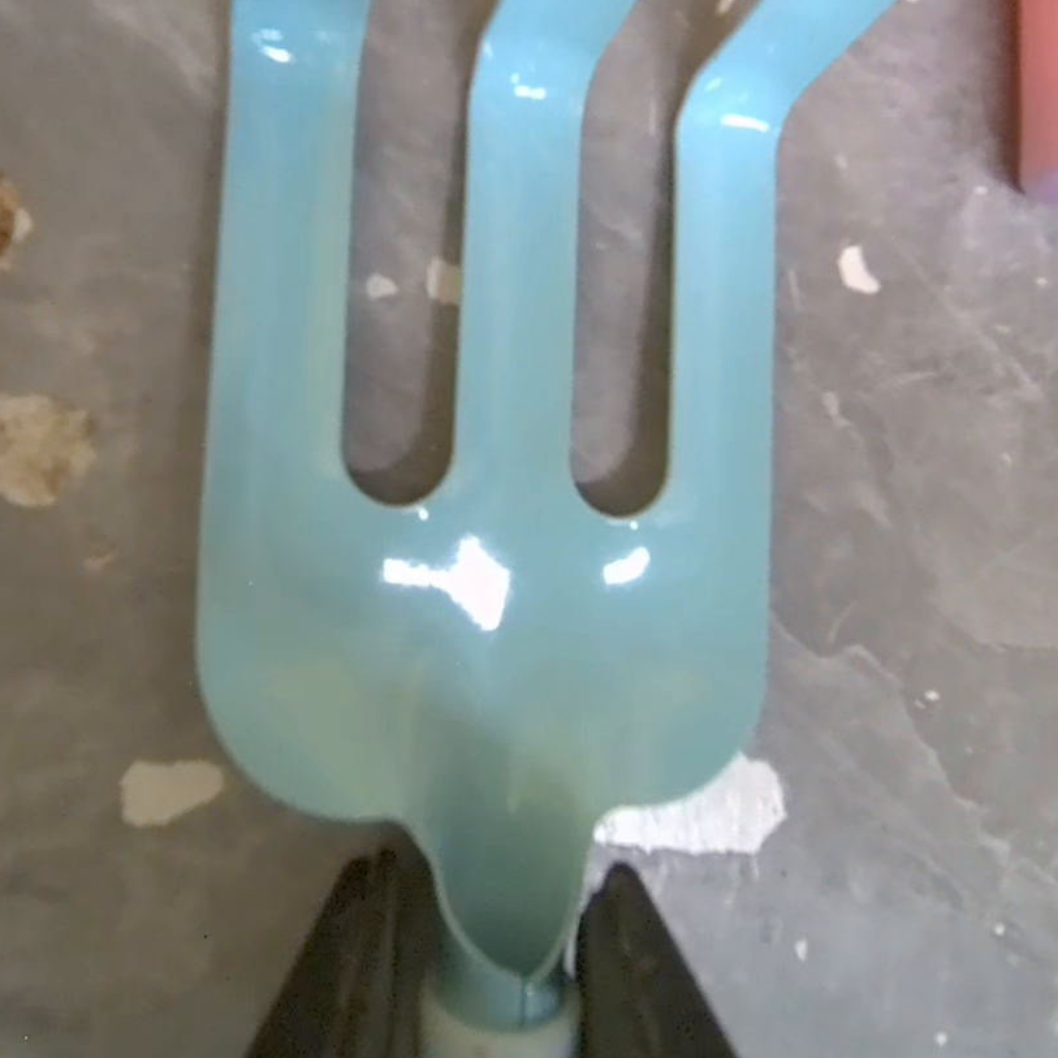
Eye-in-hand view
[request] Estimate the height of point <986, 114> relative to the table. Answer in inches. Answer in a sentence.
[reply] Measured up from the table, point <986, 114> is at 0.0 inches.
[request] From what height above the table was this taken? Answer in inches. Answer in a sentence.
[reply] The camera is 3.8 inches above the table.
